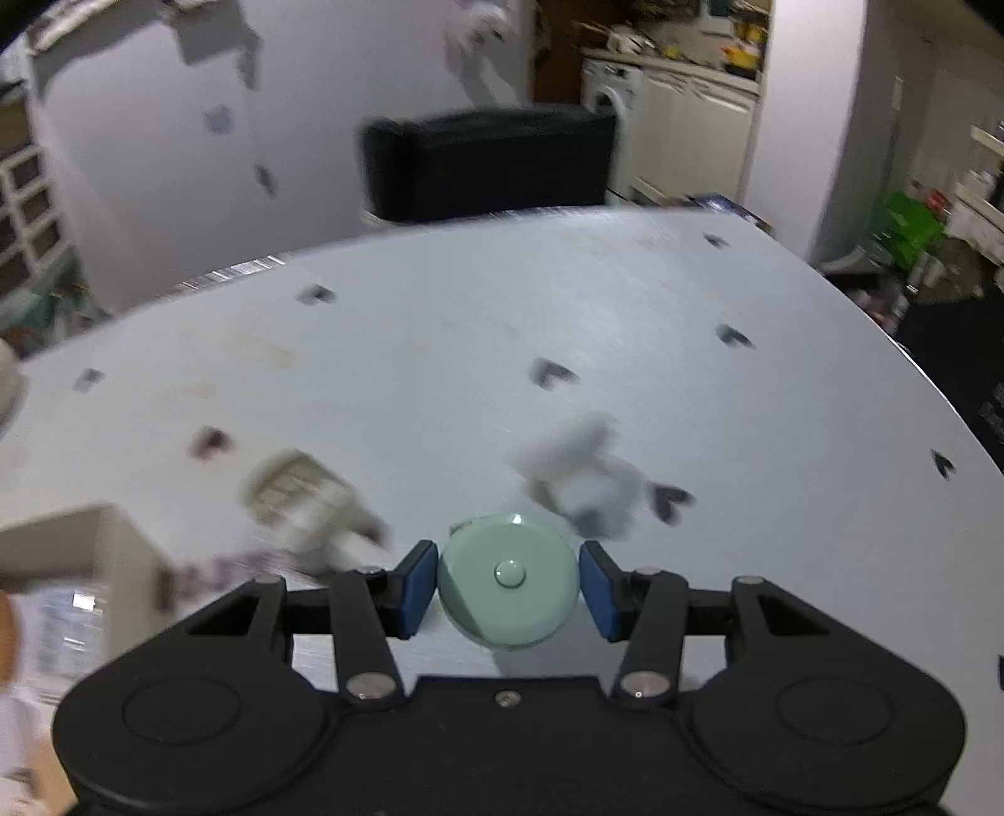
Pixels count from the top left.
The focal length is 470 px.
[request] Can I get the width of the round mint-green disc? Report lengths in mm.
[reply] 38
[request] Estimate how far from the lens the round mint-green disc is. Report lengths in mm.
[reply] 124
